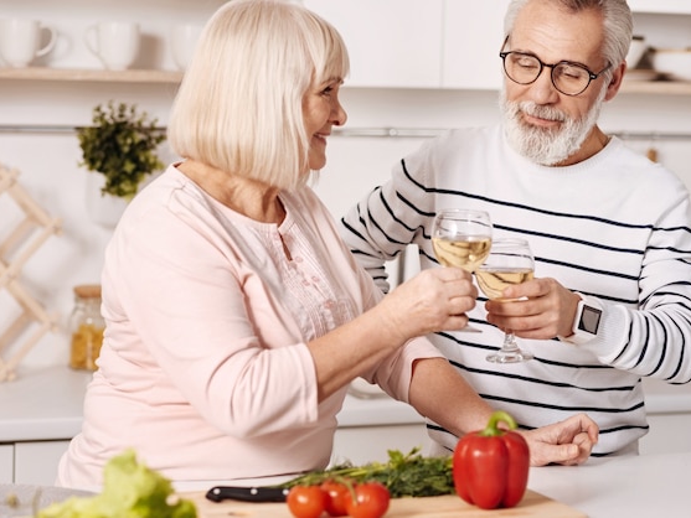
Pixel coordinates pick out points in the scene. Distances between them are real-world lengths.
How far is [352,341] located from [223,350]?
0.17 m

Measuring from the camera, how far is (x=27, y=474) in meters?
2.41

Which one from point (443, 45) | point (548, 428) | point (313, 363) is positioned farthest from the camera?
point (443, 45)

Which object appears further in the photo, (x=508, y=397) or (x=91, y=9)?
(x=91, y=9)

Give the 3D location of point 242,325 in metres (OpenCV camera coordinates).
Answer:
(-0.13, 0.08, 1.46)

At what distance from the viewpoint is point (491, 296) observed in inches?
67.9

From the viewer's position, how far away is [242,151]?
1.55 meters

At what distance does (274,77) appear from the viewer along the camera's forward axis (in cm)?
155

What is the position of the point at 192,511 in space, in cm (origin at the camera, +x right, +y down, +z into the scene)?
(-13, 21, 99)

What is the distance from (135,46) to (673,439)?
60.8 inches

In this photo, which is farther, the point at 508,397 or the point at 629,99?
the point at 629,99

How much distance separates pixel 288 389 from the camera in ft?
4.74

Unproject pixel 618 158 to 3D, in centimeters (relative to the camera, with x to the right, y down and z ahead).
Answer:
(47, -17, 203)

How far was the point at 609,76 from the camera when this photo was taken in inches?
79.5

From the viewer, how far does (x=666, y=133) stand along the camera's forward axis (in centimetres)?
322

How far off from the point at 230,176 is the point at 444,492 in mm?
508

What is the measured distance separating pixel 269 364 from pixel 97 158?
1468mm

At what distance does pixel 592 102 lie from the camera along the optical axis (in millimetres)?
1992

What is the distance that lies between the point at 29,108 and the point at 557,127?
143 centimetres

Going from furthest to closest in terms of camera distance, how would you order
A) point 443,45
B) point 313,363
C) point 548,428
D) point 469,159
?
point 443,45
point 469,159
point 548,428
point 313,363

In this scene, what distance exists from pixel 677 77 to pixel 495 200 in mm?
1180

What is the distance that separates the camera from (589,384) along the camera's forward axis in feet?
6.51
